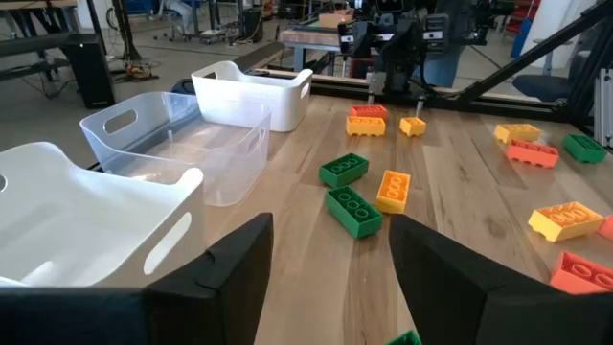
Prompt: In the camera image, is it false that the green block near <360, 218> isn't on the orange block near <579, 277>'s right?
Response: no

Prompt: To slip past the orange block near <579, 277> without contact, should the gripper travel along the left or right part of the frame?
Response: left

